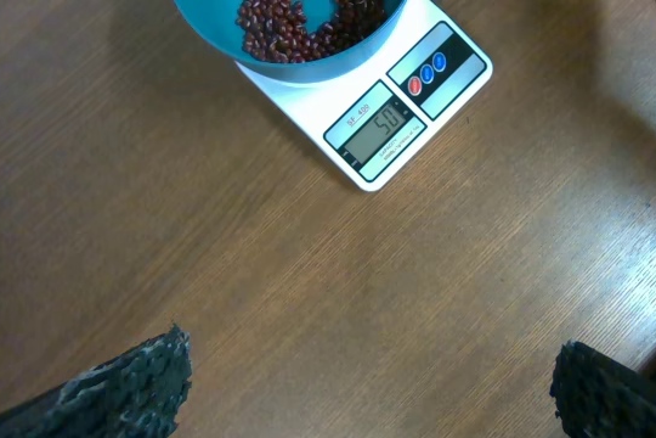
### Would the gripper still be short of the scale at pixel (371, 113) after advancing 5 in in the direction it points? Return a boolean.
true

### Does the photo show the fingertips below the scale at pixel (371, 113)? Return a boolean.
True.

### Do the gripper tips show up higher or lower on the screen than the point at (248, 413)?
The gripper tips are higher in the picture.

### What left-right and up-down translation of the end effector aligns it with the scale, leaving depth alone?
The offset is 0.2 in to the left and 0.3 in up.

